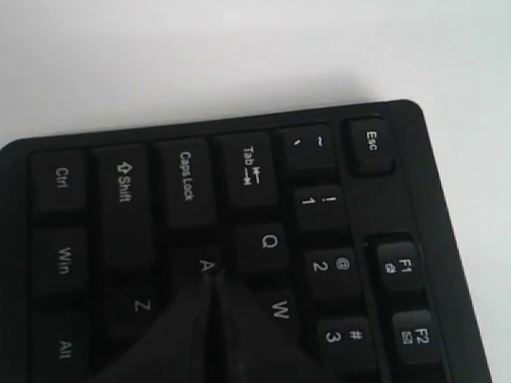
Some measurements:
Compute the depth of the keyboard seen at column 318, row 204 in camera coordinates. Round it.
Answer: Approx. 5 in.
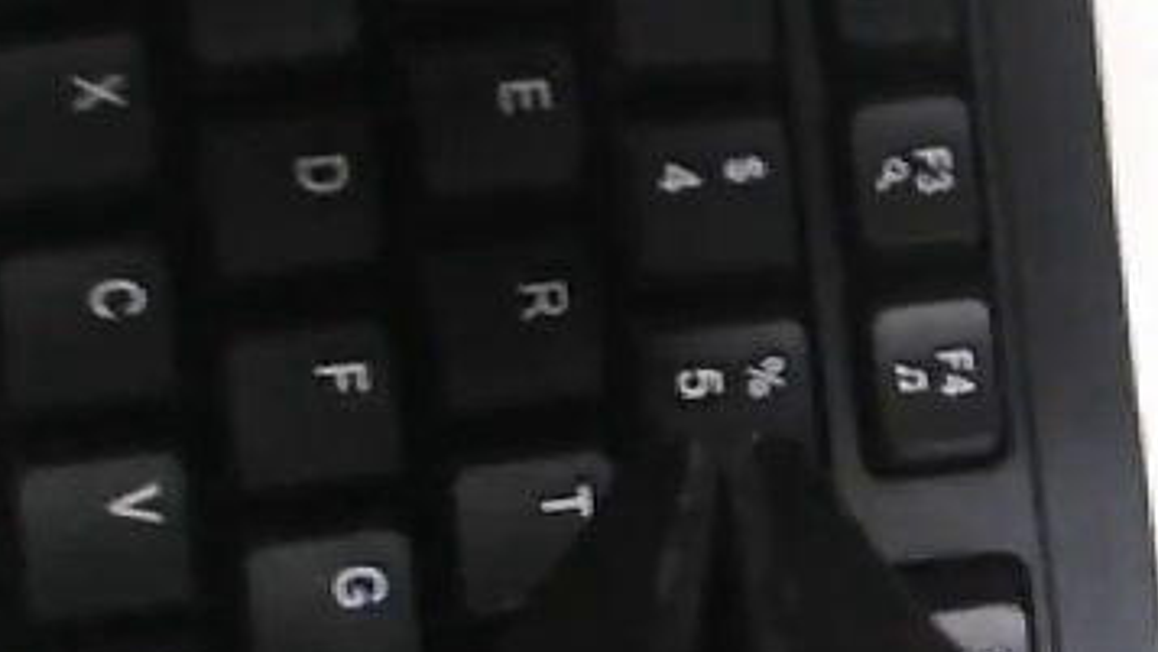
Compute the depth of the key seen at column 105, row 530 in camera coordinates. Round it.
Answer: Approx. 6 in.
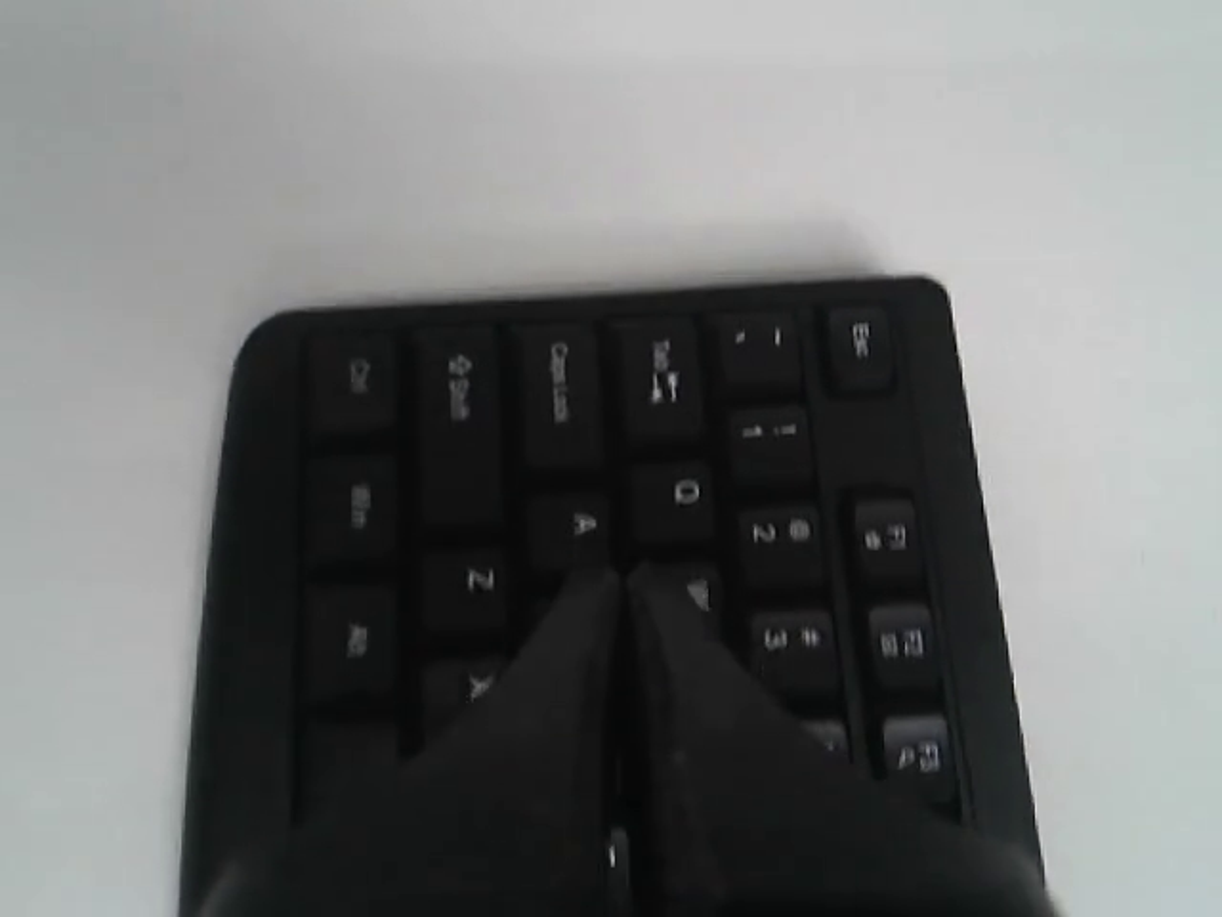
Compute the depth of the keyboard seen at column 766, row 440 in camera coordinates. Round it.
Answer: Approx. 7 in.
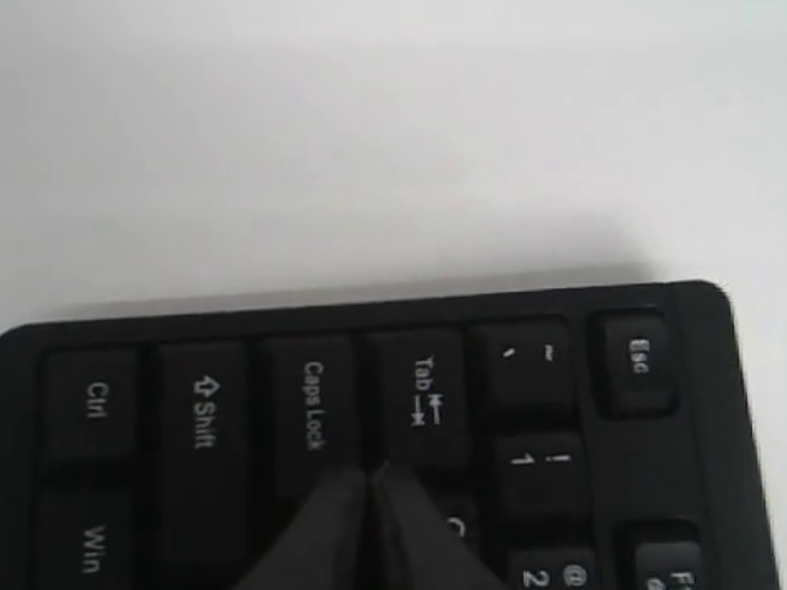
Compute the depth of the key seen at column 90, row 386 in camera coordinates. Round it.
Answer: Approx. 6 in.
